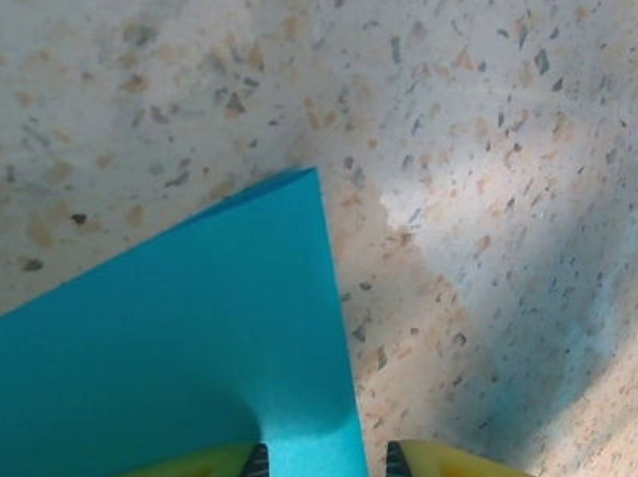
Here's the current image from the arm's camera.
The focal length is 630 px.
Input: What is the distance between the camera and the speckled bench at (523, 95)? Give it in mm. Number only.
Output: 104
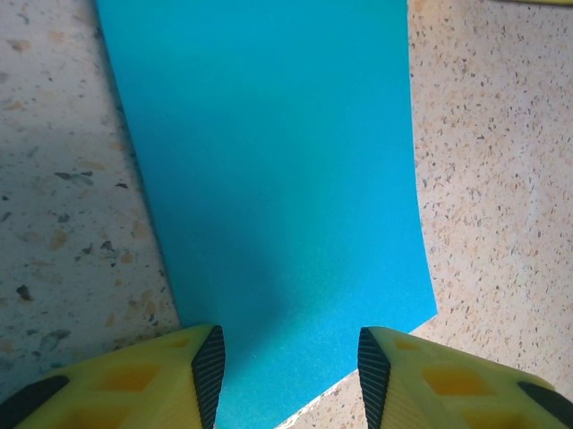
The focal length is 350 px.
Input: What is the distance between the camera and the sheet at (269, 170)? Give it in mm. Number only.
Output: 99
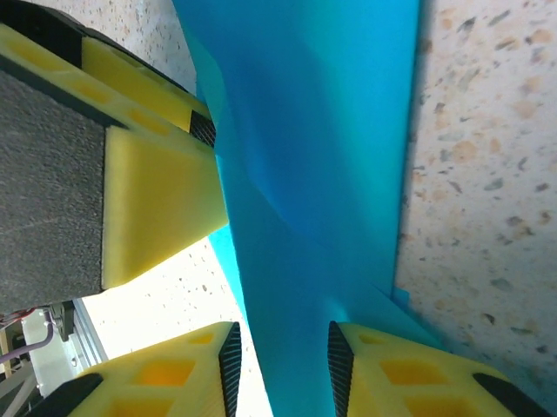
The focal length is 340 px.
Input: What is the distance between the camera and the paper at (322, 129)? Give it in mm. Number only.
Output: 95
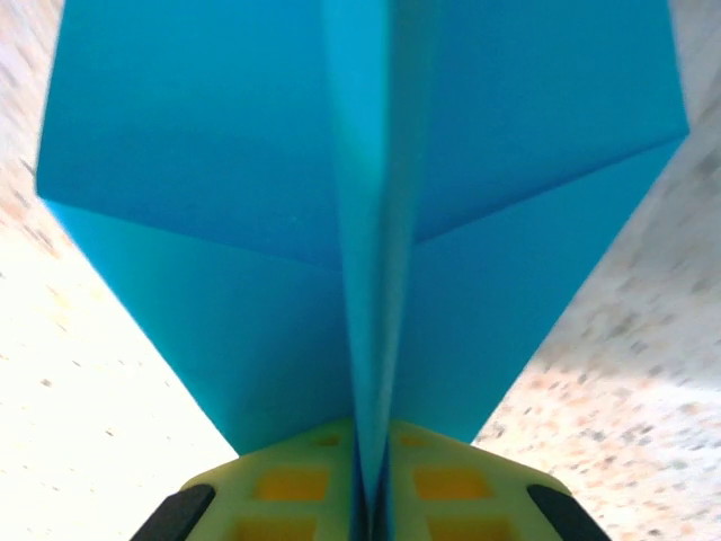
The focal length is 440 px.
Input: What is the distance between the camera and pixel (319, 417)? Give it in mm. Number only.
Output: 84
